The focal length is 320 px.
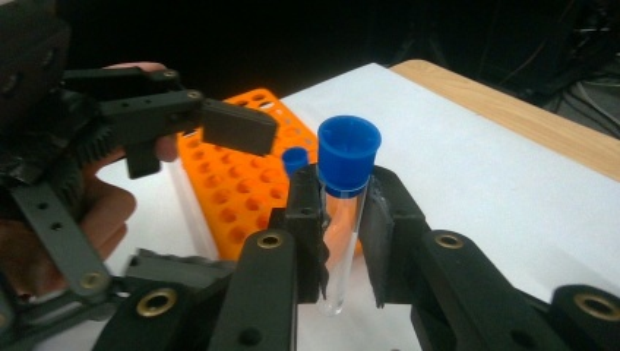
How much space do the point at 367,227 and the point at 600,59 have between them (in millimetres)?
2050

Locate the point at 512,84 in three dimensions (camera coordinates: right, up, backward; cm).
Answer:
(87.1, 38.9, -135.3)

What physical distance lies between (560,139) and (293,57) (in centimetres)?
95.1

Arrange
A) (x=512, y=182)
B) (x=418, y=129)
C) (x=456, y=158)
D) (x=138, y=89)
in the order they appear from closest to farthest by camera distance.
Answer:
(x=138, y=89)
(x=512, y=182)
(x=456, y=158)
(x=418, y=129)

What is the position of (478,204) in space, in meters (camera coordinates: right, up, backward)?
(0.155, -0.027, -0.290)

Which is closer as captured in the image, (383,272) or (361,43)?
(383,272)

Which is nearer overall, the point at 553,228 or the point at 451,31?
the point at 553,228

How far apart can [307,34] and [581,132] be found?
3.190 ft

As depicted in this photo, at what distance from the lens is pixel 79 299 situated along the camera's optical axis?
0.311 ft

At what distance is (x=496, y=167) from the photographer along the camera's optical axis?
12.64 inches

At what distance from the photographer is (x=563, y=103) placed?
4.715ft

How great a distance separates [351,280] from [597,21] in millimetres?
1791

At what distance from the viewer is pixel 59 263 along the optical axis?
98 mm

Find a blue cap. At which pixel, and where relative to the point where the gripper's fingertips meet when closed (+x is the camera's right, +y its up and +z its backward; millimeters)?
(348, 157), offset (0, 10, 44)

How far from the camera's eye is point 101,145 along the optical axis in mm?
144

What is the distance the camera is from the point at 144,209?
1.087ft

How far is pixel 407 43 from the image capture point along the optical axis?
4.698 ft

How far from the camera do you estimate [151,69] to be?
0.19 metres
